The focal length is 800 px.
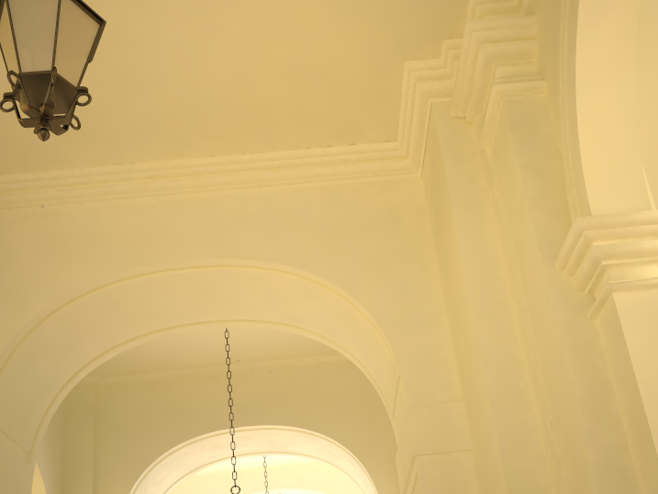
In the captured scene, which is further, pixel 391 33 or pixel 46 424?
pixel 46 424

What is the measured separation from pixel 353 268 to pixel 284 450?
5737 millimetres

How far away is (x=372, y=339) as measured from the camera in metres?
7.38

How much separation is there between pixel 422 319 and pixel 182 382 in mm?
5586

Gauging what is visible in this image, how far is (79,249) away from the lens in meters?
7.46

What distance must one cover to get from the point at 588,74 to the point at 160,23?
3199 mm

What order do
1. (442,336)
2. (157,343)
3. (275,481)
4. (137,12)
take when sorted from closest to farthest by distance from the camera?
(137,12)
(442,336)
(157,343)
(275,481)

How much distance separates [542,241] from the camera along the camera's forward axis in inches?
210

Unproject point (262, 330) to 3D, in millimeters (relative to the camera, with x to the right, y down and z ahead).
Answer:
(-891, 1122, 10828)

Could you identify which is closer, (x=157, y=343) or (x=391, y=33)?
(x=391, y=33)

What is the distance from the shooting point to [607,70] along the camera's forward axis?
5071 mm

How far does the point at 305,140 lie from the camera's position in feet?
25.2

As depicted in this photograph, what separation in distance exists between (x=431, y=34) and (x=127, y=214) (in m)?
3.17

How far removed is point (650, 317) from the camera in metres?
4.63

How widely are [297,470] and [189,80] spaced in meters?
10.9

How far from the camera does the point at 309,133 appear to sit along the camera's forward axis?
24.9ft

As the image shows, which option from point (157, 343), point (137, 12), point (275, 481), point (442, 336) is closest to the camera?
point (137, 12)

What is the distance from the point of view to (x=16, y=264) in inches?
291

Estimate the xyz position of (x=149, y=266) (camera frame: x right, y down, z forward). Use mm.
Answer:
(-1622, 189, 7372)

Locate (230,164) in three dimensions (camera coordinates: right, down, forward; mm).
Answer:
(-913, -748, 7734)

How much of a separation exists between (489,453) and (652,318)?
1.67m

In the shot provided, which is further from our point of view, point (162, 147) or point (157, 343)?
point (157, 343)

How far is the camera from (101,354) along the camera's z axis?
27.2 ft
